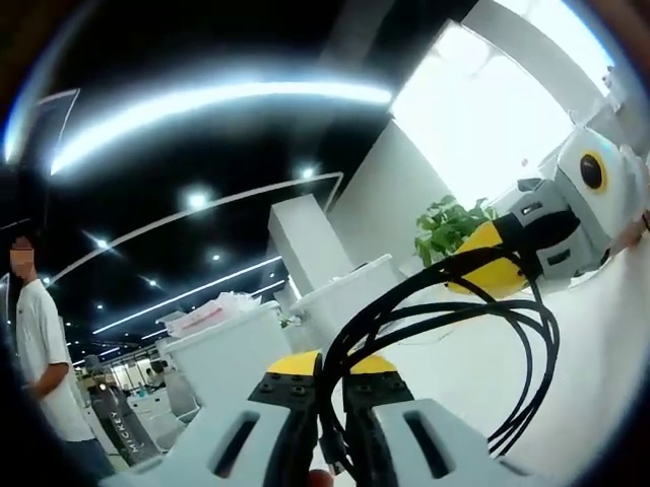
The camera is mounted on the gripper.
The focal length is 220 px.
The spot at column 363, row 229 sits 398.4 centimeters from the camera.
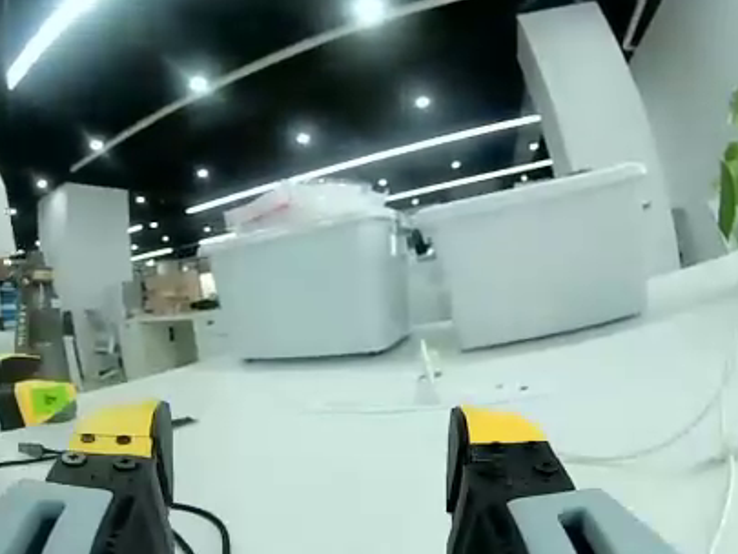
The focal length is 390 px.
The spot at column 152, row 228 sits 506.2 centimeters from the camera.
